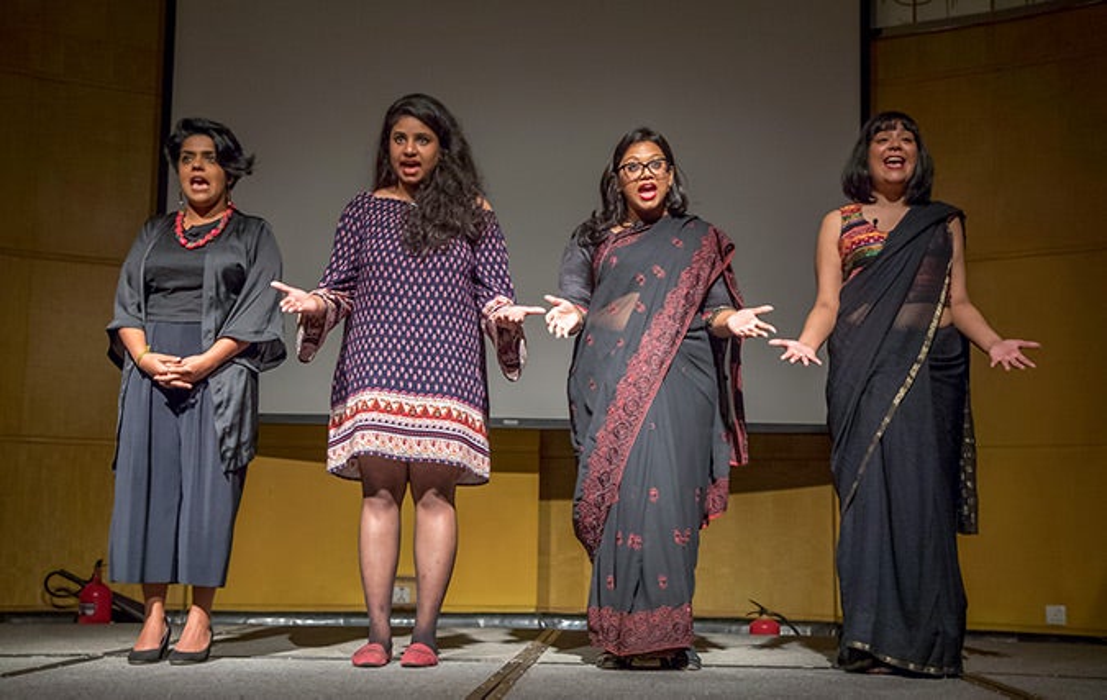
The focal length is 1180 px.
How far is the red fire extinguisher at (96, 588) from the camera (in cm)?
419.5
